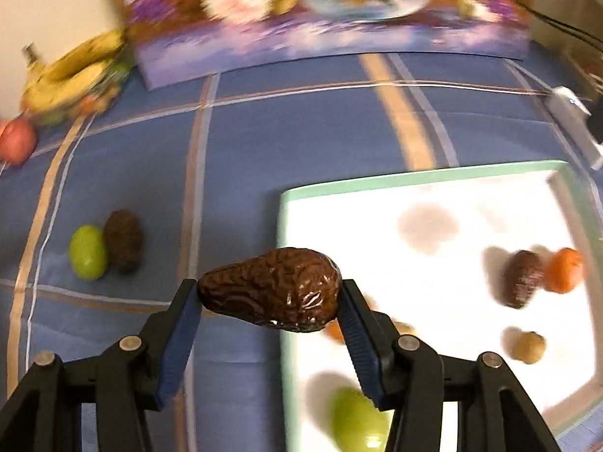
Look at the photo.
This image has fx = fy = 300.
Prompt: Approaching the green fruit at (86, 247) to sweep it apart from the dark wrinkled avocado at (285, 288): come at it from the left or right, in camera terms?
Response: right

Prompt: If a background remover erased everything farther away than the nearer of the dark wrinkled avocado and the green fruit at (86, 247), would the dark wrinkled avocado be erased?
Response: no

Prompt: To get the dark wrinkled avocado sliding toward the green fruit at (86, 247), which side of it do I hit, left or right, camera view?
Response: right

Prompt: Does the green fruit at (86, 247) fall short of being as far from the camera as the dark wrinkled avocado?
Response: no

